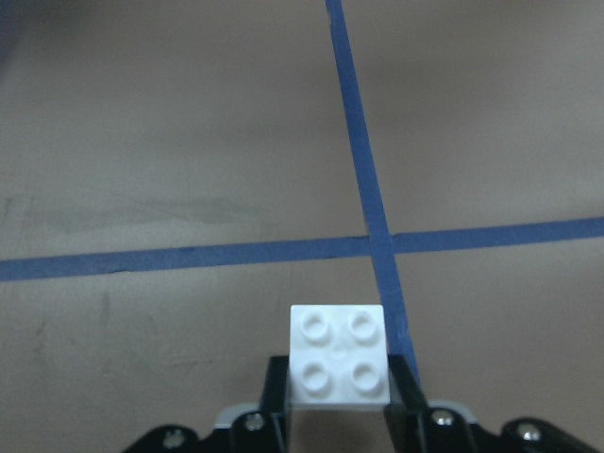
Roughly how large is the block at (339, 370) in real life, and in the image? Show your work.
True size ~ 3.3 cm
Endpoints: (339, 305), (339, 408)
Apparent size = 408 - 305 = 103 px
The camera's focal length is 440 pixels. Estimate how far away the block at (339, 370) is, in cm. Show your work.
Depth = focal length * true size / apparent size = 440 * 3.3 / 103 = 14.1 cm
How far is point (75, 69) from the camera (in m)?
0.25
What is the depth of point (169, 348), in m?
0.18
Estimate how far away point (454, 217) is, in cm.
21.1
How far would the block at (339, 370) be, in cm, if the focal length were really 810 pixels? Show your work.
Depth = focal length * true size / apparent size = 810 * 3.3 / 103 = 26.0 cm
